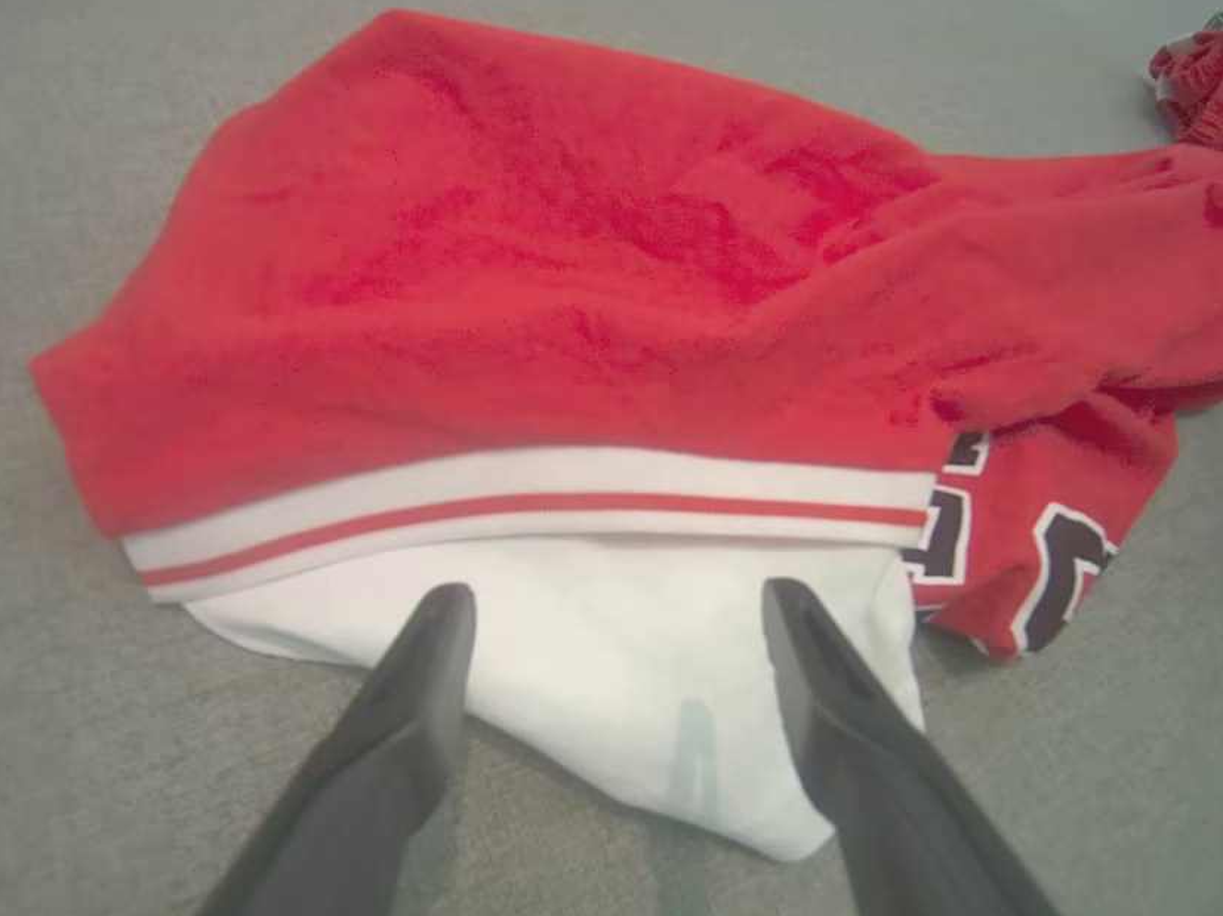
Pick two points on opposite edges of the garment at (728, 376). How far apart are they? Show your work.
Physical size ≈ 16.3 cm
Edge pixels: (664, 811), (771, 91)
Apparent size = √((771 - 664)² + (811 - 91)²) = 728 px
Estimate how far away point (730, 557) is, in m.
0.159
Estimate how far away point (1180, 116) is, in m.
0.380
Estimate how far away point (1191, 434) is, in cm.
25.0
